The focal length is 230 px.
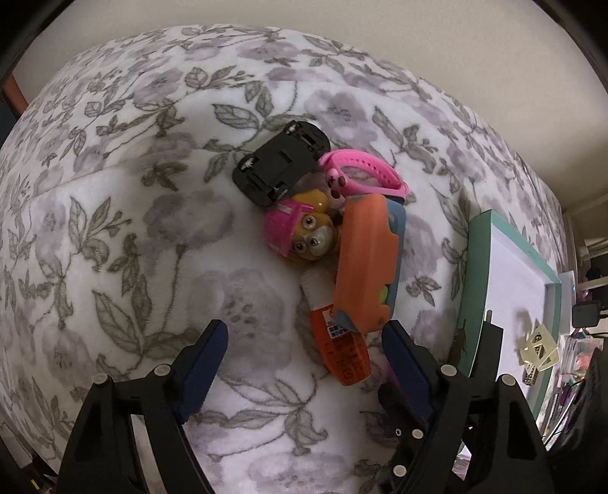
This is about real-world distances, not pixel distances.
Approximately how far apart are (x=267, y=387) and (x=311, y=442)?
0.054 meters

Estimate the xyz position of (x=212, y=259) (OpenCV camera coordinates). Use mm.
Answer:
(-58, -1, 142)

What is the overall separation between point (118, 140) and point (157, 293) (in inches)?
6.10

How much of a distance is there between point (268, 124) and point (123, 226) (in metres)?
0.140

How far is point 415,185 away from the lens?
0.180 m

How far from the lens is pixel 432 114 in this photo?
211 millimetres

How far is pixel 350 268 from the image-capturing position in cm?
11.0

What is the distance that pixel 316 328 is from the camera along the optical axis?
0.436 ft

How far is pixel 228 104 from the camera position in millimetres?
168

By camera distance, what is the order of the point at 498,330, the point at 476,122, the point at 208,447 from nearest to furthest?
the point at 208,447, the point at 498,330, the point at 476,122

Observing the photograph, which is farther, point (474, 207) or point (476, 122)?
point (476, 122)

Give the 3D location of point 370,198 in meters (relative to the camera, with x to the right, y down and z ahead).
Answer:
(0.032, -0.030, 0.105)

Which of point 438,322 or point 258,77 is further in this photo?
point 258,77

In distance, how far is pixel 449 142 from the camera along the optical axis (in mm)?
204

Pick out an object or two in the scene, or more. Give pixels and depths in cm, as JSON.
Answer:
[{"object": "pink wristband", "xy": [365, 171], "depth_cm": 17.4}, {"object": "orange glue tube", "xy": [346, 353], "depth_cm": 12.7}]

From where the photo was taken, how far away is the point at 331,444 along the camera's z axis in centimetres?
12.9

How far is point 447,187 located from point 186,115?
25.4 centimetres

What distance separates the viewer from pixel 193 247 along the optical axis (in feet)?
0.464
